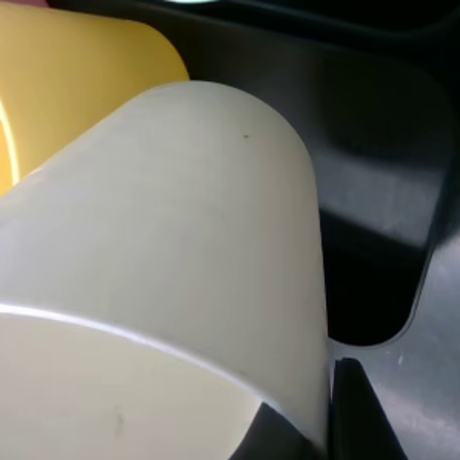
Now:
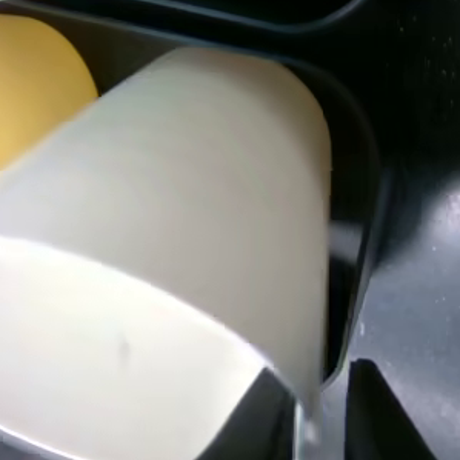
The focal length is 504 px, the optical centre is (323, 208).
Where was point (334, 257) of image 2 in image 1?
[395, 240]
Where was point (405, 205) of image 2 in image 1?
out of view
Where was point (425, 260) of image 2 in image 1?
out of view
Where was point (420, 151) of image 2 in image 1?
out of view
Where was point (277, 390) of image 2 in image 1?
on the gripper
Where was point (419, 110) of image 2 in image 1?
out of view
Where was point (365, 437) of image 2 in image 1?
on the gripper
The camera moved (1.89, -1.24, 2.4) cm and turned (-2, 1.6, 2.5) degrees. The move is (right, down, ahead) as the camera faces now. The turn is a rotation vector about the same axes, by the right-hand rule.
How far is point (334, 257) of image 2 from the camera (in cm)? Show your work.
Same point in image 1: (395, 240)
Lens distortion: small
Without the rotation = (395, 240) rotated by (2, -1.6, -2.5) degrees = (382, 219)
Shift in x = 382 - 334 = 48 px
Pixels from centre = 382 - 323 = 59 px
Depth = (focal length * move right - pixels from centre * move ahead) / shift = (504 * 1.89 - 59 * 2.4) / 48 = (952.56 - 141.6) / 48 = 810.96 / 48 = 16.9 cm
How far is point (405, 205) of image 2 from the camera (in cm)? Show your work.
Same point in image 1: out of view, so can't triangulate
Depth by eye ~ 15.2 cm
